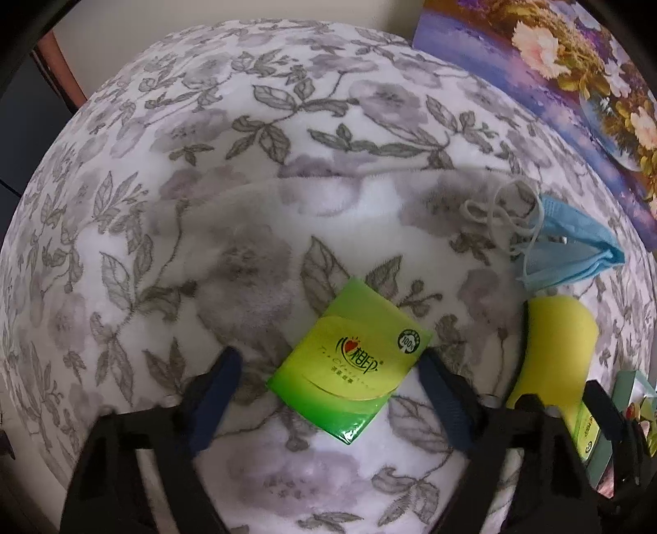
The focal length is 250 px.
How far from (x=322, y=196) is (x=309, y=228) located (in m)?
0.019

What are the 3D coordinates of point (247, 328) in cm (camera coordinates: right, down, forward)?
(-4.1, 2.4, 12.4)

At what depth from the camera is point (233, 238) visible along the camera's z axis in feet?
0.439

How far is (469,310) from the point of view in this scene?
13.0 centimetres

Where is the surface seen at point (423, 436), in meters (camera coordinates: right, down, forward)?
(0.053, 0.086, 0.114)

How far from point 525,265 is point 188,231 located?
0.204 m

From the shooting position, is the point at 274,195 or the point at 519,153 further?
the point at 519,153

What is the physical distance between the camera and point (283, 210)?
0.135 m

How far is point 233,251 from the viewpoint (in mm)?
132

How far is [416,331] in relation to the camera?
105mm

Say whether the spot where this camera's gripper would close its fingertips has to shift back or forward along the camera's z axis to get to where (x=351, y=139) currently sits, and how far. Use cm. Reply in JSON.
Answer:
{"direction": "forward", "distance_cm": 2.4}

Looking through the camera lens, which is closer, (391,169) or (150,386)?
(150,386)

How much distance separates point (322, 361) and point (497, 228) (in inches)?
5.68

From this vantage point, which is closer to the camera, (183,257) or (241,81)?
(183,257)

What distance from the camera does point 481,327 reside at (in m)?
0.128

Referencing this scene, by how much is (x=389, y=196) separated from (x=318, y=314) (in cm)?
7.7

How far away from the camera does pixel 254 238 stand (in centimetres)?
13.4

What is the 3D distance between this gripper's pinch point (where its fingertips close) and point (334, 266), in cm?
4.3

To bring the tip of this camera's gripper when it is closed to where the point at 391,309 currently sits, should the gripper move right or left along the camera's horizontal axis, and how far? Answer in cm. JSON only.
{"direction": "right", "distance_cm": 2.8}

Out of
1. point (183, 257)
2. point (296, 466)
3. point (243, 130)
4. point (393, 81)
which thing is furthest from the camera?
point (393, 81)

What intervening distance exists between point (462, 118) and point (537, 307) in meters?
0.174

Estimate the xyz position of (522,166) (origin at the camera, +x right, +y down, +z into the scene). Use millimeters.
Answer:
(178, -105, 160)

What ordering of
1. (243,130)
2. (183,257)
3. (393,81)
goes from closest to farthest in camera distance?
(183,257), (243,130), (393,81)

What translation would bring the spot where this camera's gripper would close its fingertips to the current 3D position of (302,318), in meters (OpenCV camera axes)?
(-0.013, -0.017, -0.004)

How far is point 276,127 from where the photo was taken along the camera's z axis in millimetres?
156

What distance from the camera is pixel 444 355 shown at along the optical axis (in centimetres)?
12.5

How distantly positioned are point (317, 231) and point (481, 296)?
4.16 inches
